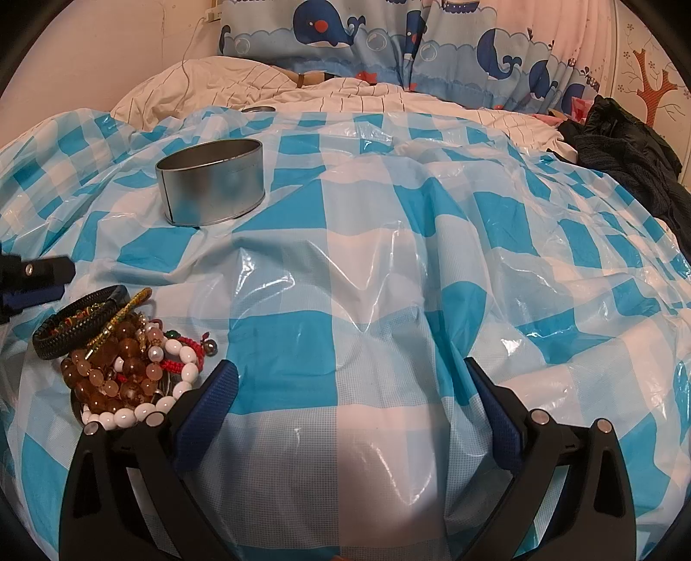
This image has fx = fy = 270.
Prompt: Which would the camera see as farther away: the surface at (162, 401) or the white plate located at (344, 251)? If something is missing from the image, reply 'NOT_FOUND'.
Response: NOT_FOUND

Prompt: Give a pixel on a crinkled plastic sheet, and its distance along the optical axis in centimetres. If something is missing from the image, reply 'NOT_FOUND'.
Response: (388, 268), 14 centimetres

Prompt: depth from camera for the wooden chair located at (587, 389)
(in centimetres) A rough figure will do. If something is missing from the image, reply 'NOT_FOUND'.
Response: NOT_FOUND

